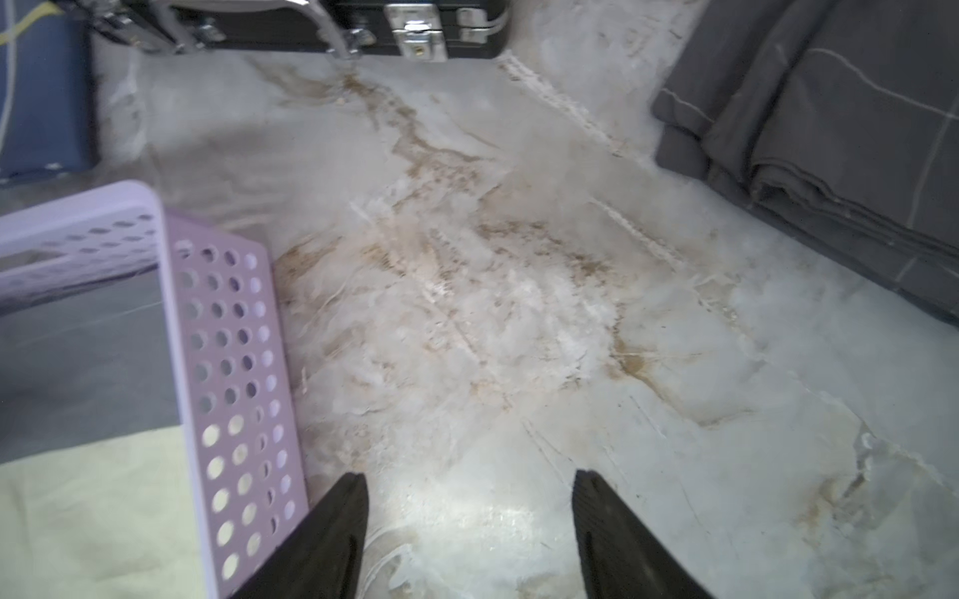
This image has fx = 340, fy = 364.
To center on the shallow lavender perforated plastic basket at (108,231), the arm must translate left.
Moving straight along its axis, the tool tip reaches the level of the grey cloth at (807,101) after 143mm.
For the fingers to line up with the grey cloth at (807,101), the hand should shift 177mm right.
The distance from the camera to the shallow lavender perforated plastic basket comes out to 180mm.
